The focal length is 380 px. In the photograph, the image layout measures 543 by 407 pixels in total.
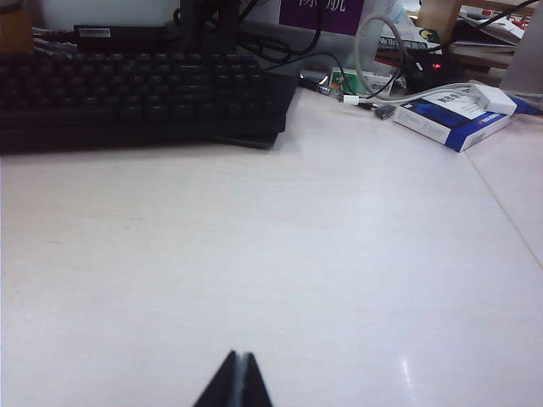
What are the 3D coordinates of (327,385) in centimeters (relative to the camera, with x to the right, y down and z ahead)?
(2.8, 10.3, 21.9)

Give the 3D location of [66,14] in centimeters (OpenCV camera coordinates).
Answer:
(-30.6, -27.4, 55.6)

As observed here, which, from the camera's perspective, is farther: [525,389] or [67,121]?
[67,121]

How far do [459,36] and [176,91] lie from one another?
0.465m

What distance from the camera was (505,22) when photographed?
0.599 metres

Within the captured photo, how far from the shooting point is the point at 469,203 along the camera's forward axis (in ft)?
1.252

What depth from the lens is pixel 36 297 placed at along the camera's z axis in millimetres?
242

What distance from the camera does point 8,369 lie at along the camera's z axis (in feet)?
0.674

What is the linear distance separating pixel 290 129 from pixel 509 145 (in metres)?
0.285

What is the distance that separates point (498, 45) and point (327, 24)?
0.286 metres

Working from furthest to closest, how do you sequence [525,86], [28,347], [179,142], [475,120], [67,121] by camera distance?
[525,86] > [475,120] > [179,142] > [67,121] > [28,347]

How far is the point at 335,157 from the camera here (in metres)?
0.423

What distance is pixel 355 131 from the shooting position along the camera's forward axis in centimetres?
47.9

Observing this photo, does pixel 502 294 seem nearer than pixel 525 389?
No

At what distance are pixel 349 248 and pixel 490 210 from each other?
0.164 metres

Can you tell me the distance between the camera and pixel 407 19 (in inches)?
25.19

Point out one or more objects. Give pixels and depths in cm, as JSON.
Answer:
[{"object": "black keyboard", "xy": [140, 97], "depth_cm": 38.3}]

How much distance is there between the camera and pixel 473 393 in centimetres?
22.5
